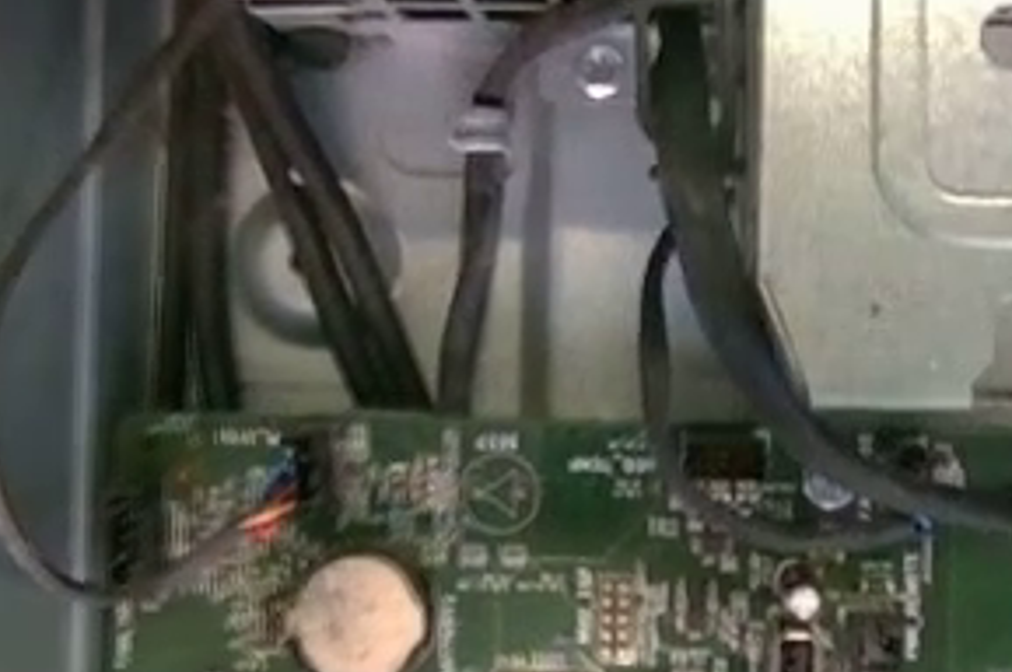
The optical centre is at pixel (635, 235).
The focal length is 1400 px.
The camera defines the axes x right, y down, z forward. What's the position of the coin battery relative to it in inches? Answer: -1.6, 2.2, 8.2
